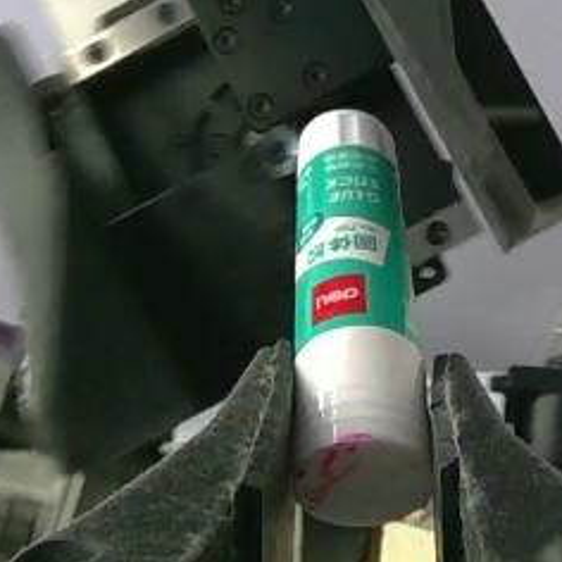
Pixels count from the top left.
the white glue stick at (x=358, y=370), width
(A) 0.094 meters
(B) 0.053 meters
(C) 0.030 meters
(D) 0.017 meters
D
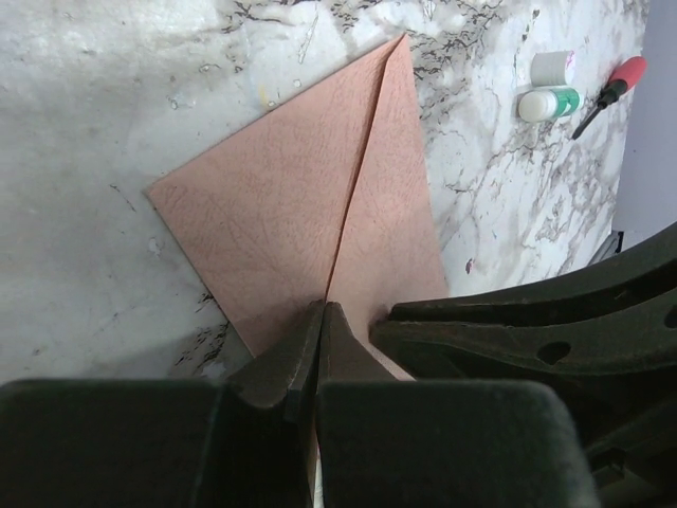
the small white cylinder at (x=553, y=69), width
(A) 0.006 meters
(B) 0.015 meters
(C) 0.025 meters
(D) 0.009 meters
C
